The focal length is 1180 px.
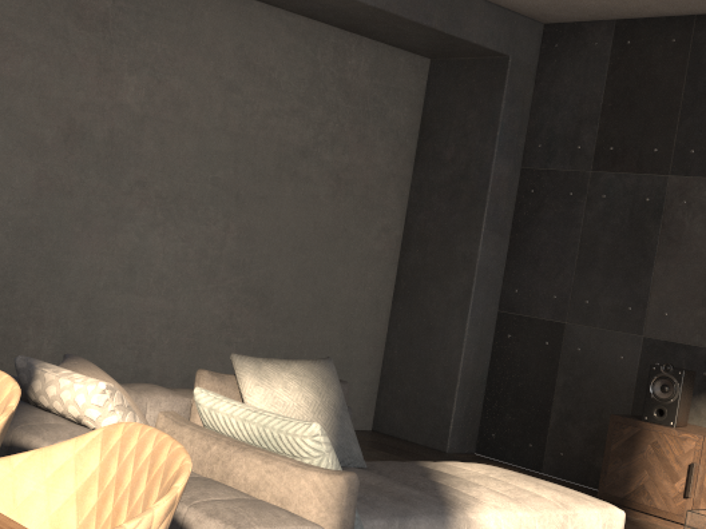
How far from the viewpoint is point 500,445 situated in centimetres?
821

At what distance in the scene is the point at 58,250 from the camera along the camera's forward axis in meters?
6.74

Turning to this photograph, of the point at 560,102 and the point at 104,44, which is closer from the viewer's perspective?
the point at 104,44

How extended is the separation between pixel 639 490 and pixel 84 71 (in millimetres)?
3984

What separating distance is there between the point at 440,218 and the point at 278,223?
1.26 metres

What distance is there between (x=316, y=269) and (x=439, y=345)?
1.02m

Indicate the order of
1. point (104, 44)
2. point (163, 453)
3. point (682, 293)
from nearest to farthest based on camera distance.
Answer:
1. point (163, 453)
2. point (104, 44)
3. point (682, 293)

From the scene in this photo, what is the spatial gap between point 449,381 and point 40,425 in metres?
5.16

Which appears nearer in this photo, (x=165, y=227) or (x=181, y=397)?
(x=181, y=397)

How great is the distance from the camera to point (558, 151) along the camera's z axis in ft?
26.7

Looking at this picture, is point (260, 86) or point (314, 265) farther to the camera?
point (314, 265)

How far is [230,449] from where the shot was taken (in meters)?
3.00

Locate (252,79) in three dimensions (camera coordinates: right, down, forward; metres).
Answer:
(-0.65, -1.19, 7.59)

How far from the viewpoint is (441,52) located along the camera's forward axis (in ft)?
27.5

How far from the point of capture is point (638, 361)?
7.52m

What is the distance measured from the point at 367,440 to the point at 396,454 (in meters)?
0.48

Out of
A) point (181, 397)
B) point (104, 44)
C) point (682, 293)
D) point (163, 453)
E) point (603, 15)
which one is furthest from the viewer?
point (603, 15)

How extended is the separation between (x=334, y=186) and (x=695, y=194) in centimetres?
236

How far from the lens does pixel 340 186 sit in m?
8.22

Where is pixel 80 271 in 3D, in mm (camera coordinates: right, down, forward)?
(-1600, 43, 6863)

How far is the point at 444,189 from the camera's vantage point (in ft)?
27.7

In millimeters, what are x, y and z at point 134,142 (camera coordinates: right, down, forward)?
(-1311, -733, 7025)

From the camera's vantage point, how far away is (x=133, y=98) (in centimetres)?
699
